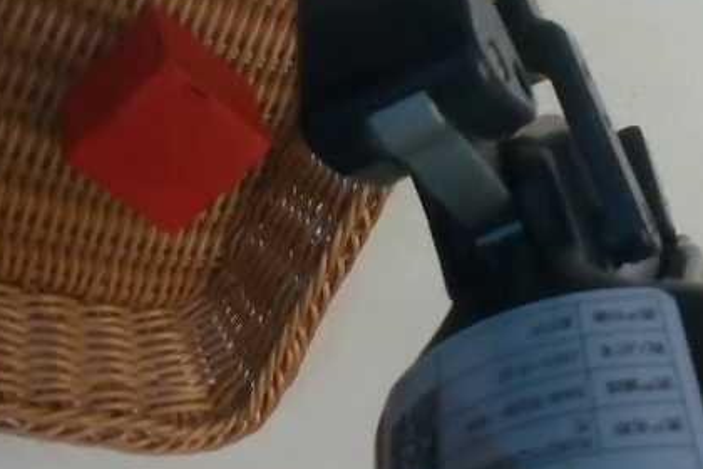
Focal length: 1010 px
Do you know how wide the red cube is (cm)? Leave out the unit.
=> 6.8
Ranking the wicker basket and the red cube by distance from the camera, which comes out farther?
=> wicker basket
